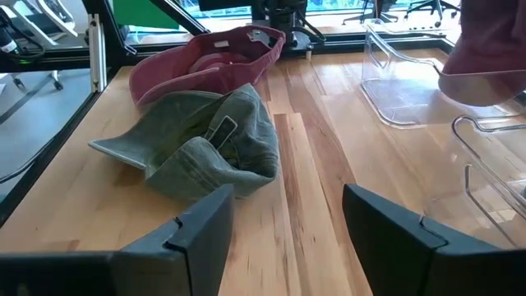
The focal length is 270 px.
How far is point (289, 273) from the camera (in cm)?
24.3
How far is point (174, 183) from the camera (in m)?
0.251
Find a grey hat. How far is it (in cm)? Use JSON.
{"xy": [200, 143], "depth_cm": 25.8}
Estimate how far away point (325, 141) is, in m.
0.380
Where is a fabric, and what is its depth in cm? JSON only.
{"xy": [482, 80], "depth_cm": 35.9}
